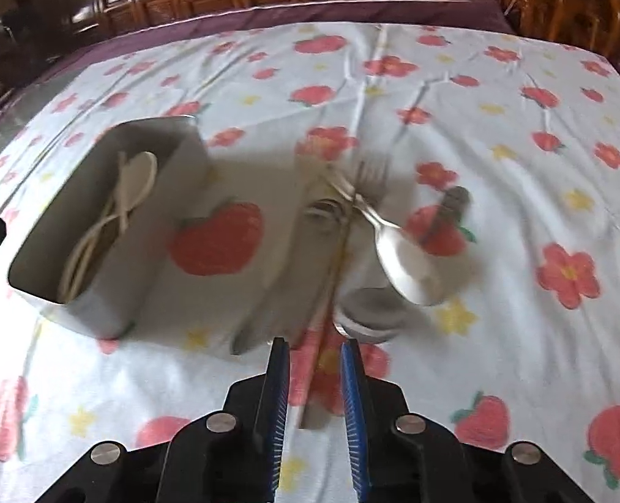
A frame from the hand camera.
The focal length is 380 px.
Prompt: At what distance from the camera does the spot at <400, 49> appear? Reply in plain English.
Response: From the lens, the spot at <400, 49> is about 468 mm away.

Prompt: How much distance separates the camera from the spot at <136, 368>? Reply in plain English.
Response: The estimated depth of the spot at <136, 368> from the camera is 236 mm.

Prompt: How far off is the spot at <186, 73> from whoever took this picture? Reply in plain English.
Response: The distance between the lens and the spot at <186, 73> is 527 mm.

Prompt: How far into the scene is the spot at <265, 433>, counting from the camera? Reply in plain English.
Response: From the lens, the spot at <265, 433> is about 76 mm away.

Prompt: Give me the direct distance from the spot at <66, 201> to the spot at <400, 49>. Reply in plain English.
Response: The actual distance between the spot at <66, 201> and the spot at <400, 49> is close to 461 mm.

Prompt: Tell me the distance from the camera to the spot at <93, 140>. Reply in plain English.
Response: The camera sees the spot at <93, 140> at a depth of 453 mm.

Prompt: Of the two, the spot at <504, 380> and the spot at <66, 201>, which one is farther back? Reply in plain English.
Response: Between the spot at <504, 380> and the spot at <66, 201>, the more distant from the lens is the spot at <66, 201>.

